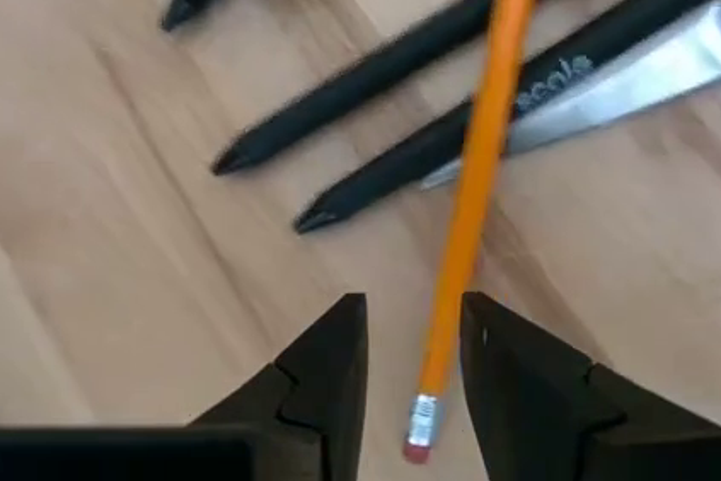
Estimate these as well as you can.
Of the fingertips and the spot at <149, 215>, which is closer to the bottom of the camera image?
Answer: the fingertips
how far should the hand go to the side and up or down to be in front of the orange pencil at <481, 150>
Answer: right 17 mm / up 27 mm
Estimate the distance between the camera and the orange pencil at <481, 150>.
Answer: 121 mm
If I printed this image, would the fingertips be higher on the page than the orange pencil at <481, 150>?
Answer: no
